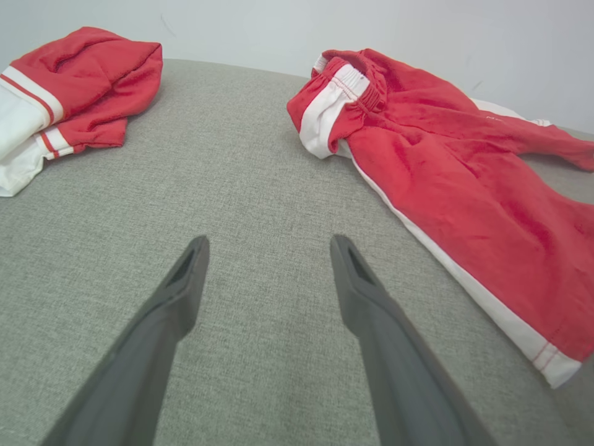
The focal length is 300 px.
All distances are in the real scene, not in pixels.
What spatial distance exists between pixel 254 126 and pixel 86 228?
0.168 meters

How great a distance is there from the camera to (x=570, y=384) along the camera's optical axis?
16.0 cm

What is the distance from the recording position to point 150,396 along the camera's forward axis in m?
0.061

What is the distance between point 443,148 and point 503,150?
8.4 centimetres

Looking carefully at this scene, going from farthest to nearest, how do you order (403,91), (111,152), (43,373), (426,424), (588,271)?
(403,91) → (111,152) → (588,271) → (43,373) → (426,424)

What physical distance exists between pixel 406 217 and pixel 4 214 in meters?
0.271

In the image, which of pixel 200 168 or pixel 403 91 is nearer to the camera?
pixel 200 168

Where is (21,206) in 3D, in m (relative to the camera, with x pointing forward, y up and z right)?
(0.185, 0.012, -0.189)

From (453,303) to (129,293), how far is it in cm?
18.6

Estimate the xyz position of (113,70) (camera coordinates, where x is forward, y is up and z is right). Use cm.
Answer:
(26.6, 14.3, -17.0)

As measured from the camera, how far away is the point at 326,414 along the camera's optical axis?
0.138 metres

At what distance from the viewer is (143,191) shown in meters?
0.206

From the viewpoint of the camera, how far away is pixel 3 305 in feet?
0.476

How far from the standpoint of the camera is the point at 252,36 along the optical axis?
1.819ft

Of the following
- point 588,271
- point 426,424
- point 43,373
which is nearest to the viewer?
point 426,424

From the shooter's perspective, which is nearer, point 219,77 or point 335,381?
point 335,381

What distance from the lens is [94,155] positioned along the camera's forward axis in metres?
0.227

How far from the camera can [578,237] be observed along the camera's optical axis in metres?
0.216

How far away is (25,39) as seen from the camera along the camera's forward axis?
576mm

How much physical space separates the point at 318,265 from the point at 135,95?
0.240 m

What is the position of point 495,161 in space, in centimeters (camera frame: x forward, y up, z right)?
(26.0, 5.0, 16.2)

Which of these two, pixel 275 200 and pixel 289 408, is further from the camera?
pixel 275 200

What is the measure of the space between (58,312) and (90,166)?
4.71 inches
